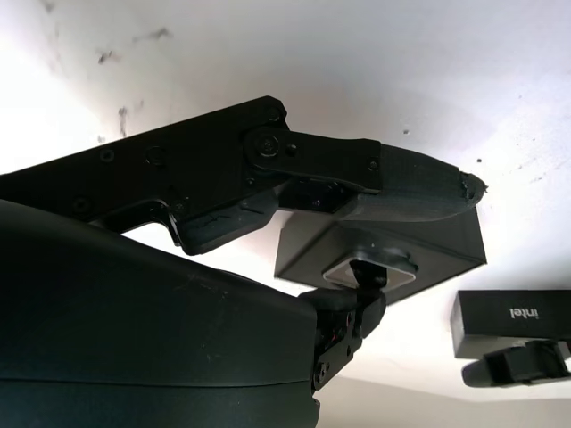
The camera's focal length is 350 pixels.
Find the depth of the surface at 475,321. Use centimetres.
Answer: 28.5
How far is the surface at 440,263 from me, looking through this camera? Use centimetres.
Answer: 18.1
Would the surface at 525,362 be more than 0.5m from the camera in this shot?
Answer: No.
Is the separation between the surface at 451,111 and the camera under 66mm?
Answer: No.
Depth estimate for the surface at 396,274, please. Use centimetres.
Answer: 17.9
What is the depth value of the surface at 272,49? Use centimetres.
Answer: 13.3
